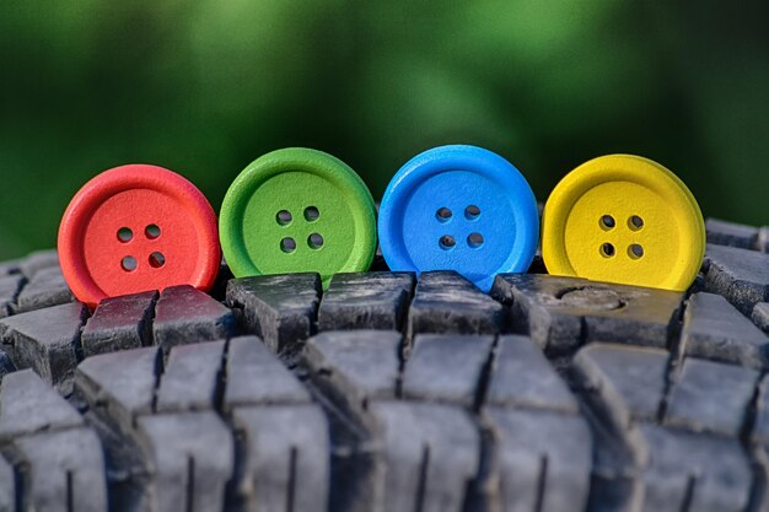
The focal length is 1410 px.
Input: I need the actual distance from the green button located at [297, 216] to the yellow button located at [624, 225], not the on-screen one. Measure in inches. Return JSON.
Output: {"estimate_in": 2.4}
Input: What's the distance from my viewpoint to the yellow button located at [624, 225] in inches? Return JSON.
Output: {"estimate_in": 10.5}
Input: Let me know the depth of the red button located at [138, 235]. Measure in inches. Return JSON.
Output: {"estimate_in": 10.6}
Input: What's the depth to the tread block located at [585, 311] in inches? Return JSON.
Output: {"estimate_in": 9.3}
